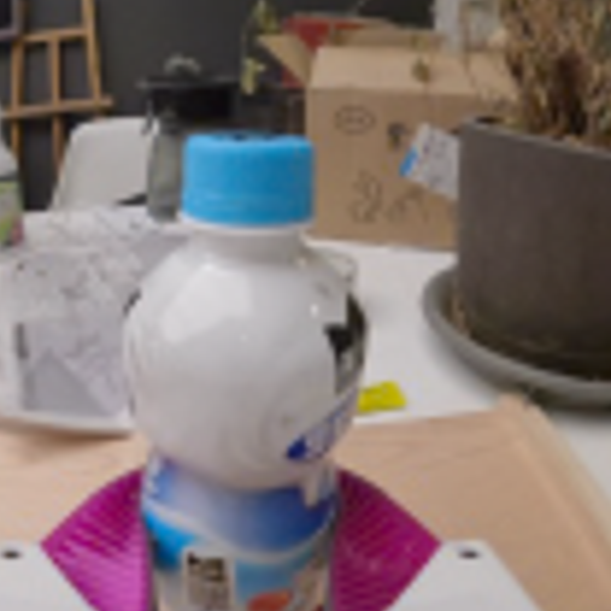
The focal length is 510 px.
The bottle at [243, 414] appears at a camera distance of 97 millimeters.
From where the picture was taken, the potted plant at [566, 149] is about 311 millimeters away.
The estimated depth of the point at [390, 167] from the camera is 672 millimeters.
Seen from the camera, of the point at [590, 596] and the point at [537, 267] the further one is the point at [537, 267].
